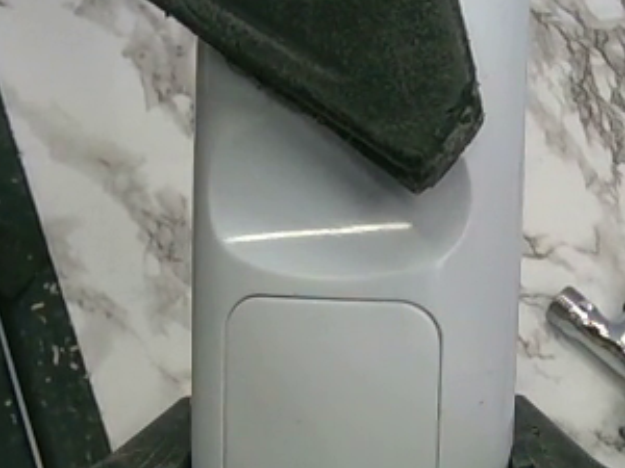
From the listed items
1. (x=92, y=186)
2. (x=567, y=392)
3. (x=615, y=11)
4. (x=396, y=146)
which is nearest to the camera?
(x=396, y=146)

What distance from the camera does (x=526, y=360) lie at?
37.2 centimetres

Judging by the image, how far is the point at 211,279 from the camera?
0.107 meters

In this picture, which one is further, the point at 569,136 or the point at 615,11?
the point at 615,11

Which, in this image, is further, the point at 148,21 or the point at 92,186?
the point at 148,21

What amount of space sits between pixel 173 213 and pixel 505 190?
0.334 meters

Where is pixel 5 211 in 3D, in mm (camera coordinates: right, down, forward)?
(-156, -11, 435)

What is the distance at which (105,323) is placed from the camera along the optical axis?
39.1cm

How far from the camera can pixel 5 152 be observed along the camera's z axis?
454 mm

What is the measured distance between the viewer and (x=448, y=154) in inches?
3.62

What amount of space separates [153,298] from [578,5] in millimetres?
310

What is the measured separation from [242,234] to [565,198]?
1.136ft

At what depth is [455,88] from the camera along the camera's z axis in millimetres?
89

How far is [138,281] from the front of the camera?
0.402m

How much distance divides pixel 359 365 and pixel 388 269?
1.3 cm

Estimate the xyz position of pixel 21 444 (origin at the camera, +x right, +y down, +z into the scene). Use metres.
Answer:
(-0.126, 0.092, 0.360)

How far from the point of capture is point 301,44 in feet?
0.301

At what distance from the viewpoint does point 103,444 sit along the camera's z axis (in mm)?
362

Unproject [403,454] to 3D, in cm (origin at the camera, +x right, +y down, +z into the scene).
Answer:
(1.1, 2.8, 10.1)

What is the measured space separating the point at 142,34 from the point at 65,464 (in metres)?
0.256

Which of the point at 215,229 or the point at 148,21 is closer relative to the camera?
the point at 215,229

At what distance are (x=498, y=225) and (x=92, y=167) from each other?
36.7 centimetres

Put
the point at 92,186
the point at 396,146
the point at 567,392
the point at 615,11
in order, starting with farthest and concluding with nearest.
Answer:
1. the point at 615,11
2. the point at 92,186
3. the point at 567,392
4. the point at 396,146
